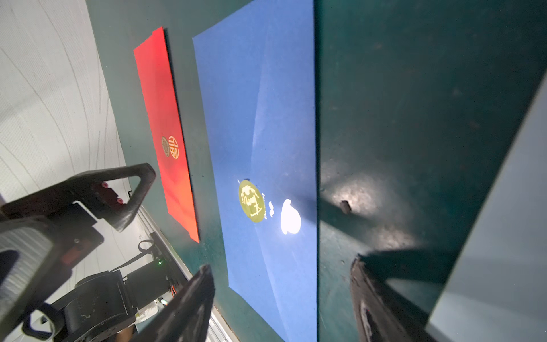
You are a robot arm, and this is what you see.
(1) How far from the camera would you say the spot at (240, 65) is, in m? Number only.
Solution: 0.118
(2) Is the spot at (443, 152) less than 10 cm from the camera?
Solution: yes
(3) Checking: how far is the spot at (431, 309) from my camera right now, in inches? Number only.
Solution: 3.0
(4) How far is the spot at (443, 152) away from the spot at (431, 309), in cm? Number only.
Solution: 5.8
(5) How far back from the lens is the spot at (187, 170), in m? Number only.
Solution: 0.213
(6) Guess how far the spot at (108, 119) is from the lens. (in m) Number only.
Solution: 0.474
